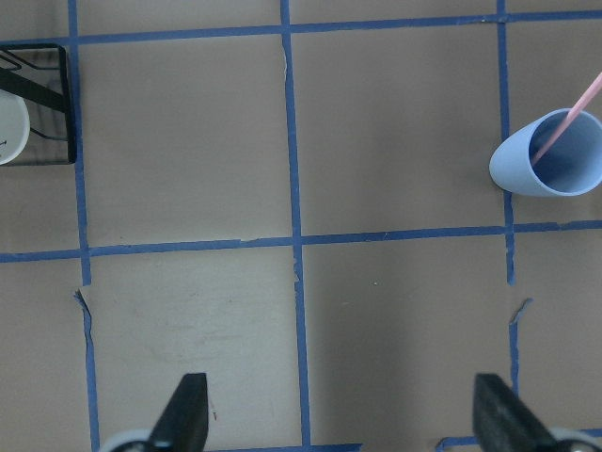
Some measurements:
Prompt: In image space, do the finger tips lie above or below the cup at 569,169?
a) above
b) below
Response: b)

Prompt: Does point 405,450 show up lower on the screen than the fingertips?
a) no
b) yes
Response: b)

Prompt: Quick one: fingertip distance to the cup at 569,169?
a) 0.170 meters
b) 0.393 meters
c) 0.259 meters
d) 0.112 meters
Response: b)

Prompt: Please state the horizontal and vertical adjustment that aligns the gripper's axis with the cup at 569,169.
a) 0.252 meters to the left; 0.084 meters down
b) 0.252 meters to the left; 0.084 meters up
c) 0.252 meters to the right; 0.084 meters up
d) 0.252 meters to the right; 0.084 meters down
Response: c)

